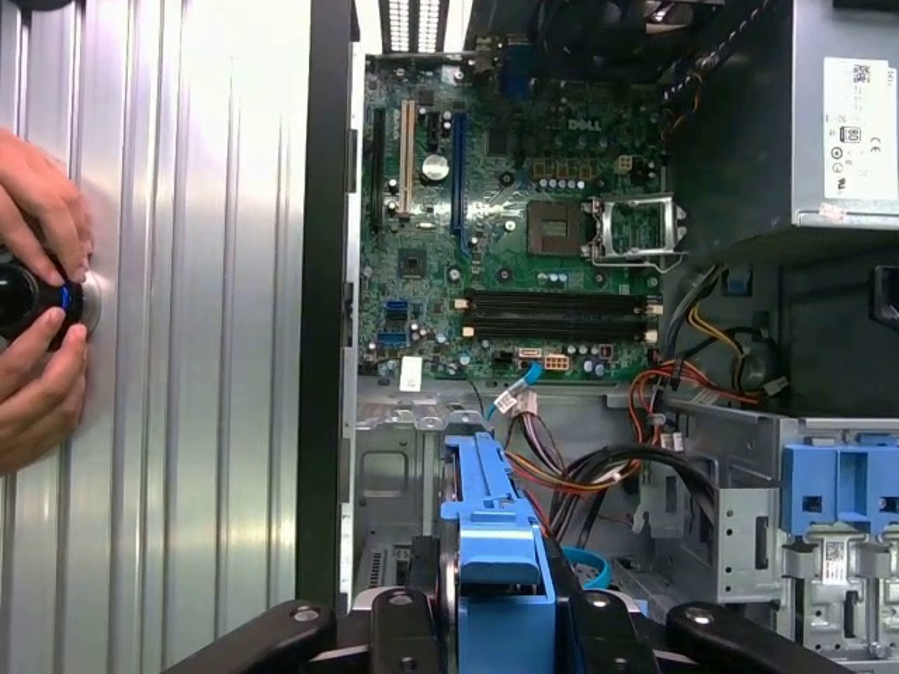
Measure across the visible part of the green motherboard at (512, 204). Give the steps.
True size ~ 21.8 cm
Opposite edges: (507, 378), (515, 100)
Apparent size = sqrt((515 - 507)**2 + (378 - 100)**2) = 278 px
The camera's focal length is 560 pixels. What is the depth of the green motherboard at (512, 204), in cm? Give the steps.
Depth = focal length * true size / apparent size = 560 * 21.8 / 278 = 43.9 cm
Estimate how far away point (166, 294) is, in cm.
43.0
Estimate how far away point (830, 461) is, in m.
0.286
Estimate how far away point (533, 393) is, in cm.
43.3
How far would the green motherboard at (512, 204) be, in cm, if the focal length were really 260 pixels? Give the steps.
Depth = focal length * true size / apparent size = 260 * 21.8 / 278 = 20.4 cm
